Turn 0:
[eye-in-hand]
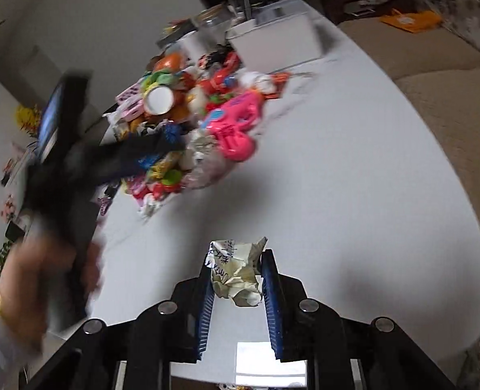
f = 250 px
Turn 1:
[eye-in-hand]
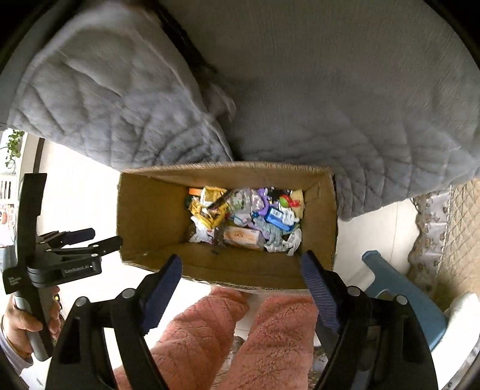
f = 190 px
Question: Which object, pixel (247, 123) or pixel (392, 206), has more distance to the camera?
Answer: pixel (392, 206)

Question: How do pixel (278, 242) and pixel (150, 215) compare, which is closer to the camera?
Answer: pixel (150, 215)

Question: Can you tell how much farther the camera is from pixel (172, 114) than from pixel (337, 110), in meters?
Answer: 0.034m

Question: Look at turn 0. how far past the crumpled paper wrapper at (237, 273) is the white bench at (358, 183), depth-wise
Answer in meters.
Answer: 0.131m

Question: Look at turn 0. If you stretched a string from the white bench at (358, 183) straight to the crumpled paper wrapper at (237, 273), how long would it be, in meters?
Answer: 0.189m

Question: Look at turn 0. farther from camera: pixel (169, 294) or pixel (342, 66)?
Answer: pixel (342, 66)

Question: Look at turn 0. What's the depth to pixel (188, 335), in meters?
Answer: 0.070m

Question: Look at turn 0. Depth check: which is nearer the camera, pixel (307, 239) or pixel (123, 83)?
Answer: pixel (307, 239)

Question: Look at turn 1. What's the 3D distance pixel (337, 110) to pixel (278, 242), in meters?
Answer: 0.439m

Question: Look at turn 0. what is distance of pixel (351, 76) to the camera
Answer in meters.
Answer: 0.348m

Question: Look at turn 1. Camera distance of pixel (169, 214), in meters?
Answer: 0.496m

